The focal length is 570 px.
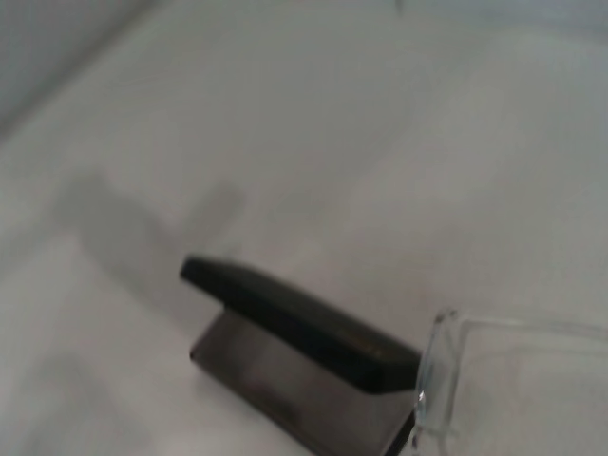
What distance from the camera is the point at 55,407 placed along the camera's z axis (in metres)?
0.442

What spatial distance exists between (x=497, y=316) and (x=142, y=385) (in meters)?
0.252

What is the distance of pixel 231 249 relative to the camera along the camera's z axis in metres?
0.467

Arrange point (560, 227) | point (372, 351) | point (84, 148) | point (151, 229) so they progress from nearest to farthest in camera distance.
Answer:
1. point (372, 351)
2. point (560, 227)
3. point (151, 229)
4. point (84, 148)

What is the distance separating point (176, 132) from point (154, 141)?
1.03 inches

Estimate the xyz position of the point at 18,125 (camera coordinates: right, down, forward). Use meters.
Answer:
(-0.372, -0.133, 0.740)

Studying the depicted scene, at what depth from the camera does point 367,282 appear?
398mm

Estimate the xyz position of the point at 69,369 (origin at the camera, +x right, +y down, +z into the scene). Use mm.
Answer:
(-190, 110, 459)

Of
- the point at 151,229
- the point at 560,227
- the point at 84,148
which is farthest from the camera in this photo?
the point at 84,148

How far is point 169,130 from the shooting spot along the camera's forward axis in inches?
24.00

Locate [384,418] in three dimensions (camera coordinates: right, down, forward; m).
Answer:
(0.044, 0.112, 0.343)

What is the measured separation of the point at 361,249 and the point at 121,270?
0.222 meters

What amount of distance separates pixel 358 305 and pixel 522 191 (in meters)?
0.138

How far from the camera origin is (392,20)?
57.4 centimetres

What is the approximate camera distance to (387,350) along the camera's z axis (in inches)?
12.68

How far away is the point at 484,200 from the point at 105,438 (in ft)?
1.026

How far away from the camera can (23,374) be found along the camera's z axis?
0.476 metres

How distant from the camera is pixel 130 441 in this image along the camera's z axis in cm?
39.7

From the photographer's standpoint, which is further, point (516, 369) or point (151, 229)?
point (151, 229)

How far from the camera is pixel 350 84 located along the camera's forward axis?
21.37 inches

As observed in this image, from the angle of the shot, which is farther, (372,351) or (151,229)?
(151,229)

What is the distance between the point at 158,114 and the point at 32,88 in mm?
233
